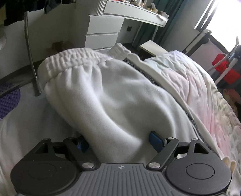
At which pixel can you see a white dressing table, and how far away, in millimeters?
(135,13), 911 millimeters

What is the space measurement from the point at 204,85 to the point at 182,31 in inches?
57.36

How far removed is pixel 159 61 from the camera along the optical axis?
444 millimetres

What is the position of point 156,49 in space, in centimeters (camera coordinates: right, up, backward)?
(37.8, 51.6, -109.8)

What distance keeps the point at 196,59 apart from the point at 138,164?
71.12 inches

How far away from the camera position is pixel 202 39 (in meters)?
0.669

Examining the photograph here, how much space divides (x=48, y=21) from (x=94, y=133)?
1220 millimetres

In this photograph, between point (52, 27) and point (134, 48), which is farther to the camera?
point (134, 48)

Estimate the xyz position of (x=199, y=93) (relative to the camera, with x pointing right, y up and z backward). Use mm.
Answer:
(300, 21, -356)

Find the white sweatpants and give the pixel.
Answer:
(105, 93)

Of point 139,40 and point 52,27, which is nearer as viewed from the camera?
point 52,27

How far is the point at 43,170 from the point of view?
44 mm

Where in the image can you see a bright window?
[227,15]

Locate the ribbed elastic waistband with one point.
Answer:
(70, 61)

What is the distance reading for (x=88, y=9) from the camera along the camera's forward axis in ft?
2.282

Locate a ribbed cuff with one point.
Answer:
(120, 49)

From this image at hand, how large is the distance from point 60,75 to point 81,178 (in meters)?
0.123

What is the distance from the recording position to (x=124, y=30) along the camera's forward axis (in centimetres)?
154.2

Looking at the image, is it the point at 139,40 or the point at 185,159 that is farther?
the point at 139,40

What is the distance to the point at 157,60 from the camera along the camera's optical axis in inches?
17.52

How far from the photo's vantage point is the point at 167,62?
44.2 cm

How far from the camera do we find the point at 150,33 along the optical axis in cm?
157.5
